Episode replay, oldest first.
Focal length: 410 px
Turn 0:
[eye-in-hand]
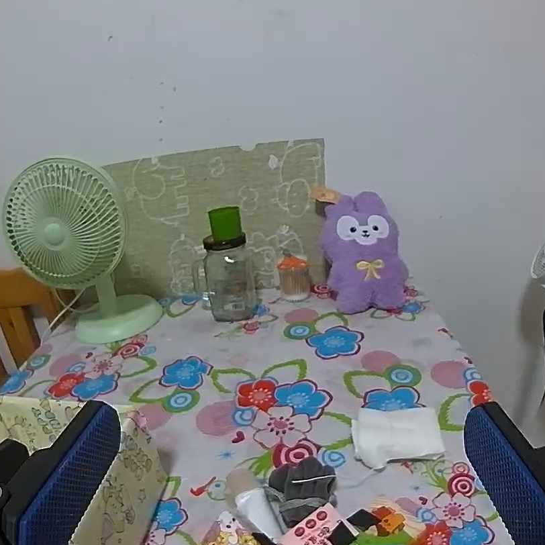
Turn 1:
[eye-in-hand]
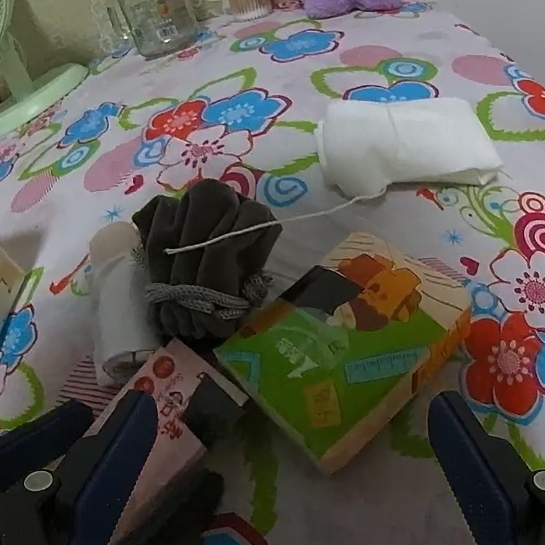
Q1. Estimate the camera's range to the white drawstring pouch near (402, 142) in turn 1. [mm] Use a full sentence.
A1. The estimated depth of the white drawstring pouch near (402, 142) in turn 1 from the camera is 179 mm.

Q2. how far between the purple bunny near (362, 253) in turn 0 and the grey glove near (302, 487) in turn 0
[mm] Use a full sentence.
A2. The real-world distance between the purple bunny near (362, 253) in turn 0 and the grey glove near (302, 487) in turn 0 is approximately 445 mm.

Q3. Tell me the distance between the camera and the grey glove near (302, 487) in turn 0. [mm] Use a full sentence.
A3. From the lens, the grey glove near (302, 487) in turn 0 is about 312 mm away.

